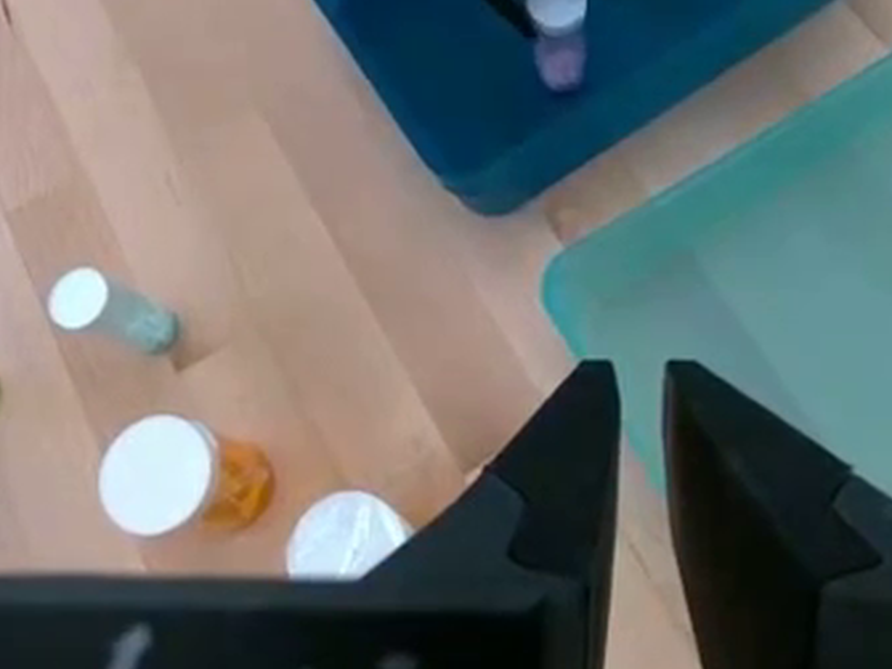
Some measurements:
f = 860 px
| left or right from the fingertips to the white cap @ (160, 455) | left |
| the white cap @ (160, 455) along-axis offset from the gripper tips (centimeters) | 17.8 |
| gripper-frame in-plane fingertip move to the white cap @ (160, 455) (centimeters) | left: 16.2 and down: 12.4 |
